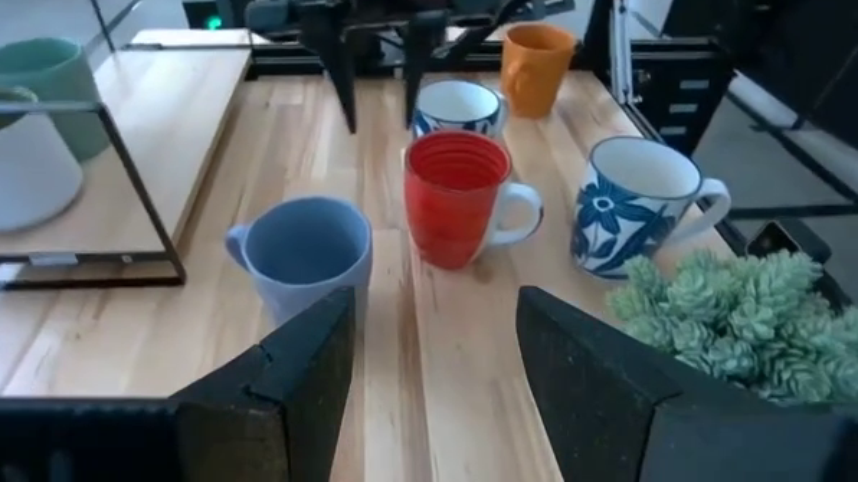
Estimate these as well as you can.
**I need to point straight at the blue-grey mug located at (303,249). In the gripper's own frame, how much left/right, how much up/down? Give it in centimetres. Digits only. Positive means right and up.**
-8.9, -8.9

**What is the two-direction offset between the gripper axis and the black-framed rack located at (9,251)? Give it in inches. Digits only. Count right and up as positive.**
-13.1, -3.7

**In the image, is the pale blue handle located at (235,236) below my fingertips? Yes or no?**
no

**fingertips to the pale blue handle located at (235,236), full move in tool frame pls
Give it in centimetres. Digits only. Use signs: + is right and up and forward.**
-13.4, -7.0, 22.6

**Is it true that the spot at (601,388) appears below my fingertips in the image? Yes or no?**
yes

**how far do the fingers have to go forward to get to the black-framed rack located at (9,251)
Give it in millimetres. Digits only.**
252

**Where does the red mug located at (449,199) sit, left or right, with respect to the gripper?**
right

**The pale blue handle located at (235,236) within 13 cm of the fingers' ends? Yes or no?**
no

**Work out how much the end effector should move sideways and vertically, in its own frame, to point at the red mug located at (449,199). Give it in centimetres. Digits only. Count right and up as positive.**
2.7, -4.7

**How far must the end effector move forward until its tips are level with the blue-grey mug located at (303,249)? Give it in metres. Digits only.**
0.248

